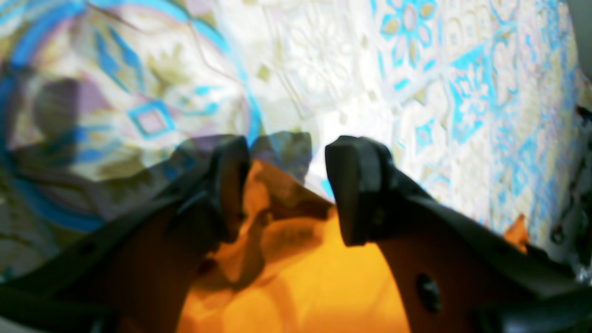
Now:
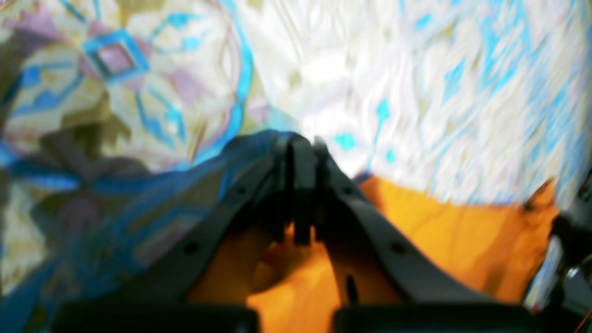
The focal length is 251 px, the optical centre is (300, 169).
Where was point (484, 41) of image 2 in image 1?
[452, 100]
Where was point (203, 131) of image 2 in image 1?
hidden
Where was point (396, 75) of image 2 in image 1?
[379, 128]
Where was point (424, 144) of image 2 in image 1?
hidden
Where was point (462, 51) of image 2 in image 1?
[434, 107]
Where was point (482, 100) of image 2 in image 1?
[453, 146]
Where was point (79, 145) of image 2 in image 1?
[112, 192]
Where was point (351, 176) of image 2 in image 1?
hidden
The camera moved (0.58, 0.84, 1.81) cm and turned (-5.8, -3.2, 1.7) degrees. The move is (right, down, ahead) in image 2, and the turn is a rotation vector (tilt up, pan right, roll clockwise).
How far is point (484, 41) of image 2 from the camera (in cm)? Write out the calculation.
Match in image 1: (452, 100)
Lens distortion: small
With the camera's turn undone = (452, 100) rotated by (5.8, 3.2, -1.7) degrees = (475, 63)
Parallax in y = 63 - 41 = 22 px
Pixels from centre = 63 - 169 = -106 px
Depth = (focal length * move down - pixels from centre * move ahead) / parallax = (251 * 0.84 - (-106) * 1.81) / 22 = (210.84 - (-191.86)) / 22 = 402.7 / 22 = 18.3 cm
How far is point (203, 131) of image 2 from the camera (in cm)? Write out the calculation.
Match in image 1: hidden, so can't triangulate
Depth ≈ 9.8 cm
